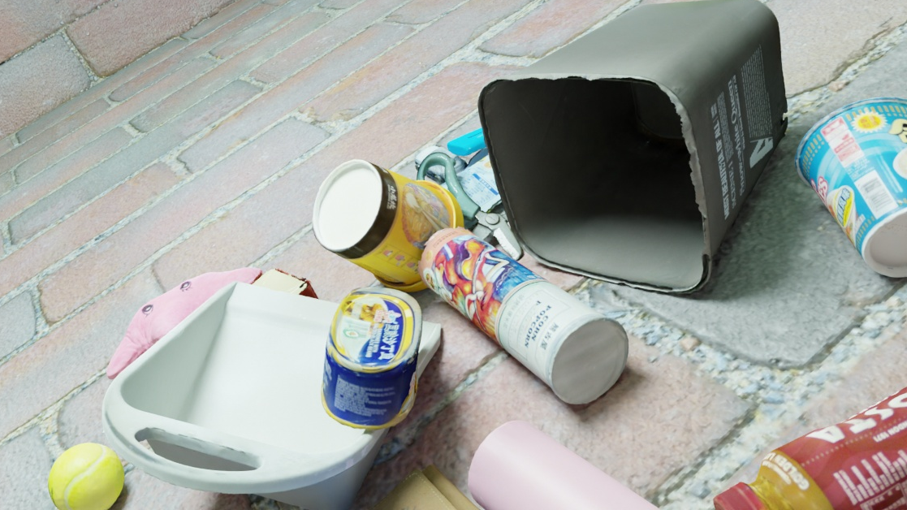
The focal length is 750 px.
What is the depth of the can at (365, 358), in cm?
57.9
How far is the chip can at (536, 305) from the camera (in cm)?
63.6
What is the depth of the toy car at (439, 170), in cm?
93.4
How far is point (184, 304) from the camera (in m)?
0.790
